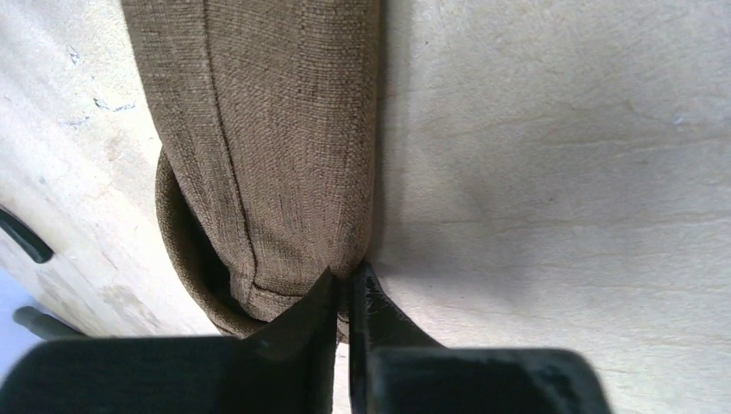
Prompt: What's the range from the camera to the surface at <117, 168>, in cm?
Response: 19.6 centimeters.

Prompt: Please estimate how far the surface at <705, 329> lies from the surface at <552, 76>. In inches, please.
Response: 3.4 inches.

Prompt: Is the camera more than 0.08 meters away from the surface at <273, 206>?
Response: Yes.

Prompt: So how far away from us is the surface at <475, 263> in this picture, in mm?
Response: 127 millimeters.

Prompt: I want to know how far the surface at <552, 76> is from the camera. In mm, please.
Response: 86 millimeters.

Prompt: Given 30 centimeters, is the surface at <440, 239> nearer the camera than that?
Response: Yes.

